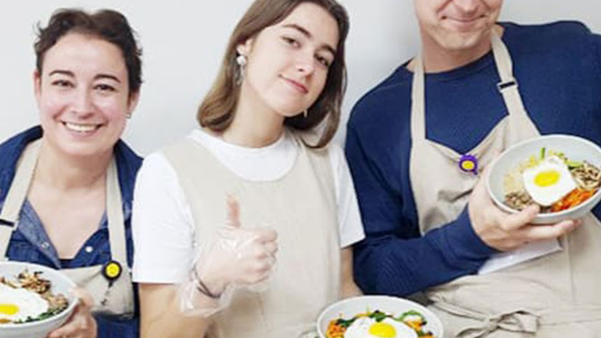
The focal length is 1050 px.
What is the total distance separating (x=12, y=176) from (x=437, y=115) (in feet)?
3.11

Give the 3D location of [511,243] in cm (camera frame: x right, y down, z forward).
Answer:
(44, 16, 218)

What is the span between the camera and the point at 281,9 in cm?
214

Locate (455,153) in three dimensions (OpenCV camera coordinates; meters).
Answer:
(0.34, -0.03, 2.33)

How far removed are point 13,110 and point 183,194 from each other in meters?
0.68

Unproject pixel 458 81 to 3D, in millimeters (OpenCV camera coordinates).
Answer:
(355, -194, 2382)

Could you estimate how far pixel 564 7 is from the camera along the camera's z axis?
2.67 m

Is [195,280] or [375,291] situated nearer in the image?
[195,280]

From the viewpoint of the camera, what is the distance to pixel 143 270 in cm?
206

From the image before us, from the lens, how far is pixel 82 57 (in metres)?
2.18

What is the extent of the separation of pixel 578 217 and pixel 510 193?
0.14 m

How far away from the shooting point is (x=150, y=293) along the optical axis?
6.80 feet

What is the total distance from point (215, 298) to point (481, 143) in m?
0.73

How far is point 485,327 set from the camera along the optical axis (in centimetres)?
227

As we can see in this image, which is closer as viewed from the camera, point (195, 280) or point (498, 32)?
point (195, 280)

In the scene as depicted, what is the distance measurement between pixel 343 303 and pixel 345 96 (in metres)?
0.68

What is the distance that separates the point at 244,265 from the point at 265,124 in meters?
0.39

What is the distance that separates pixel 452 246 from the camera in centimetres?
223

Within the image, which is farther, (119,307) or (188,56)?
(188,56)

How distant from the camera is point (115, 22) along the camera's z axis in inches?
88.9

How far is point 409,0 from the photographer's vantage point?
2.63m
